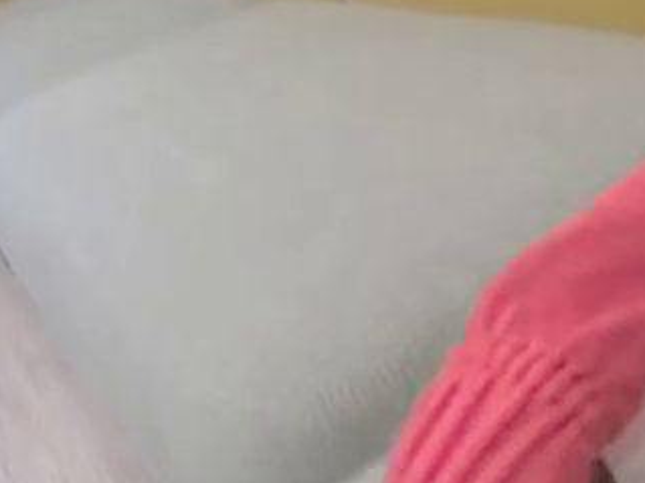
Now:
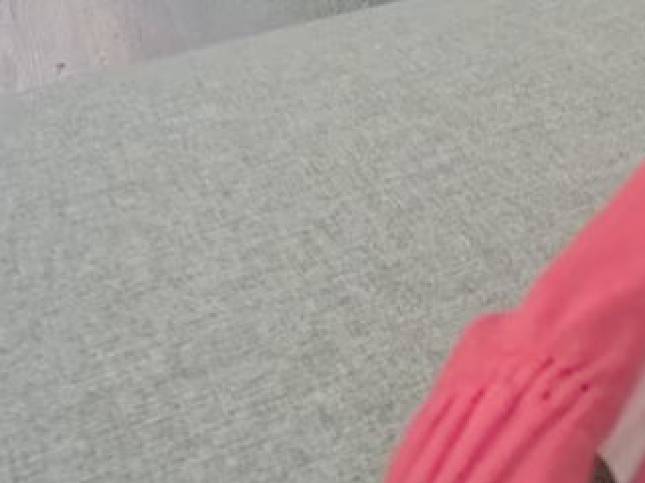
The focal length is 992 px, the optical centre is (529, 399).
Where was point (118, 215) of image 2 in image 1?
out of view
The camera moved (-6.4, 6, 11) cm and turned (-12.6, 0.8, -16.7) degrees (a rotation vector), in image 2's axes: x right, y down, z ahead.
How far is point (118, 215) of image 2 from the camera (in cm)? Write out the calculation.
Match in image 1: out of view, so can't triangulate
Depth: about 21.1 cm
